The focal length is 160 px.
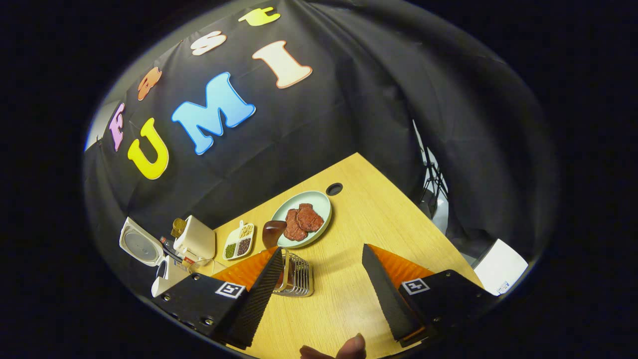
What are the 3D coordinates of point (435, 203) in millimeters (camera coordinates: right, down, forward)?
(635, 126, 712)

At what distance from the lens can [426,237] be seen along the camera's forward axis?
0.232 metres

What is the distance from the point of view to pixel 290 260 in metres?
0.244

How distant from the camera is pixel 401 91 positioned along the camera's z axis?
413 mm

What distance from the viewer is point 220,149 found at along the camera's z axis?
23.00 inches

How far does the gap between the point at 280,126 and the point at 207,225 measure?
0.730m

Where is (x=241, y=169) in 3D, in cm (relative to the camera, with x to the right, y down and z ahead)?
(-35.4, -6.8, 64.8)

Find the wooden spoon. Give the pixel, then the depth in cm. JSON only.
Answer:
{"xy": [273, 234], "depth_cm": 17.1}

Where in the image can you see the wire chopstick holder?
(295,277)

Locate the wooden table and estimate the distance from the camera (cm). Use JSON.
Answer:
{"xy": [379, 214], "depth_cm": 33.3}

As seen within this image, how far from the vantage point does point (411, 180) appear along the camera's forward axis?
670mm

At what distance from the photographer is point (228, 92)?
1.560 ft

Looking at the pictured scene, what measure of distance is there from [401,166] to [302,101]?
517 mm

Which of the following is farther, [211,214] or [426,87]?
[211,214]

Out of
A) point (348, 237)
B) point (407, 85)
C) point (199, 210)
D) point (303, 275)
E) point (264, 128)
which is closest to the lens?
point (303, 275)

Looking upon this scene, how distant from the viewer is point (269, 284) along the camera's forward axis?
0.309ft

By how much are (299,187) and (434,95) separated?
2.046ft

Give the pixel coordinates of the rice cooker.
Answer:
(144, 254)

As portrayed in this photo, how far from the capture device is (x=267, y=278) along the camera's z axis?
0.093 metres

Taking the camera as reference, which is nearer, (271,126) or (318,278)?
(318,278)

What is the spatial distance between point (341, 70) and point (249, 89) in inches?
14.98
